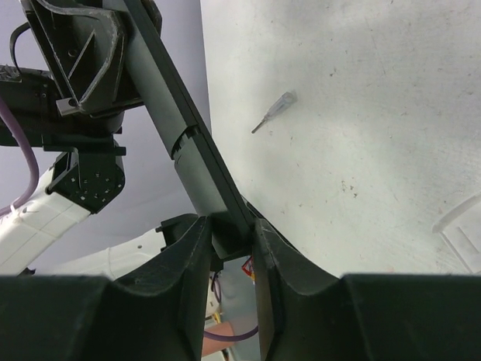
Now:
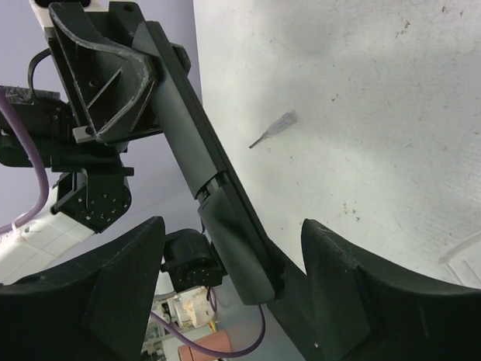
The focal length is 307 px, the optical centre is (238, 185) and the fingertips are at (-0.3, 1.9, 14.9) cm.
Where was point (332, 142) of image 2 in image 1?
[330, 118]
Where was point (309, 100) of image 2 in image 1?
[308, 78]
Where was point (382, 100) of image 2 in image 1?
[378, 70]
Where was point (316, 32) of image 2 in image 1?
[315, 7]
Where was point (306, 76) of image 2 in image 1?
[305, 53]
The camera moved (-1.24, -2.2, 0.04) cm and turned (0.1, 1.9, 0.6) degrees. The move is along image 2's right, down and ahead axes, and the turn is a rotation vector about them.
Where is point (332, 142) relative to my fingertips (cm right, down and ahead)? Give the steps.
In image 1: (330, 118)
Lens distortion: small
With the camera's turn undone = (330, 118) rotated by (-0.1, -1.9, -0.6) degrees = (318, 118)
Parallax in y = 118 - 142 = -24 px
Pixels from centre = 118 - 185 = -67 px
Depth = (focal length * move down - pixels from centre * move ahead) / parallax = (307 * (-2.2) - (-67) * 0.04) / (-24) = (-675.4 - (-2.68)) / (-24) = -672.72 / (-24) = 28.0 cm
Right of the camera = (x - centre x) * depth / focal length = (332 - 238) * 28.0 / 307 = 8.6 cm
Down from the camera = (y - centre y) * depth / focal length = (142 - 185) * 28.0 / 307 = -3.9 cm
From the fingertips = (right, down, depth) - fingertips = (8.6, -3.9, 28.0) - (-0.3, 1.9, 14.9) = (8.9, -5.8, 13.1) cm
Would the fingertips close on that exact spot? no
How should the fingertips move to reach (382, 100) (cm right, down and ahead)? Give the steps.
In image 1: (378, 70)
Lens distortion: small
With the camera's turn undone = (378, 70) rotated by (-0.1, -1.9, -0.6) degrees = (365, 71)
Parallax in y = 71 - 100 = -29 px
Pixels from centre = 71 - 185 = -114 px
Depth = (focal length * move down - pixels from centre * move ahead) / parallax = (307 * (-2.2) - (-114) * 0.04) / (-29) = (-675.4 - (-4.56)) / (-29) = -670.84 / (-29) = 23.1 cm
Right of the camera ~ 11.0 cm
Down from the camera ~ -6.4 cm
From the fingertips = (right, down, depth) - fingertips = (11.0, -6.4, 23.1) - (-0.3, 1.9, 14.9) = (11.3, -8.3, 8.2) cm
Would the fingertips close on that exact spot? no
